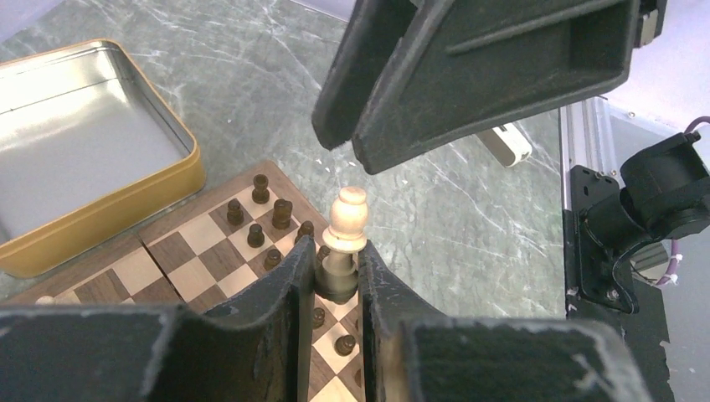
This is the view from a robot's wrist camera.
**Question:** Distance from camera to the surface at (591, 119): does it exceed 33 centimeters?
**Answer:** Yes

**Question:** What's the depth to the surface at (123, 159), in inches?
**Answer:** 15 inches

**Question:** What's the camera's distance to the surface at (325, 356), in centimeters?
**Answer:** 30 centimeters

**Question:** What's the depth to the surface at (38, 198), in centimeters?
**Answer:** 33 centimeters

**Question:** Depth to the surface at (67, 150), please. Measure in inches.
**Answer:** 14 inches

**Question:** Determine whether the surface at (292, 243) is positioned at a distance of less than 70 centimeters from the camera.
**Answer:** Yes

